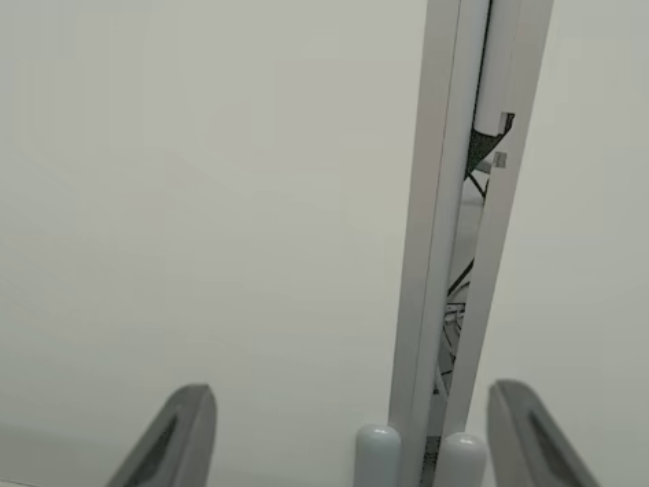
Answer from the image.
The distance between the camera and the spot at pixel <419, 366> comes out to 0.522 metres.
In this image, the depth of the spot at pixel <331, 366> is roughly 0.543 metres.
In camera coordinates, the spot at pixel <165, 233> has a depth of 0.528 metres.
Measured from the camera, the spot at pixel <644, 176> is 0.422 metres away.
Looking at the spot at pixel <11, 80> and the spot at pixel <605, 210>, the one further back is the spot at pixel <11, 80>.
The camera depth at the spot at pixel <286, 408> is 0.575 metres.
